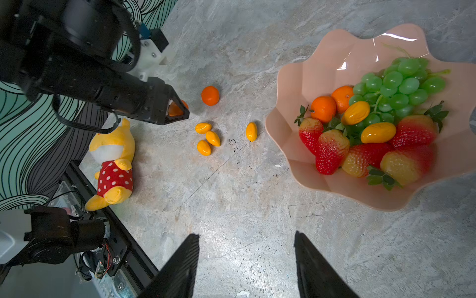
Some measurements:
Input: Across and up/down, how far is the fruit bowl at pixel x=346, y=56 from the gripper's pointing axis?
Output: right: 6.8 inches, up: 3.4 inches
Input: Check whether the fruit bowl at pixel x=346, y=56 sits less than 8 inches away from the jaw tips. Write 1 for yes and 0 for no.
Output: 0
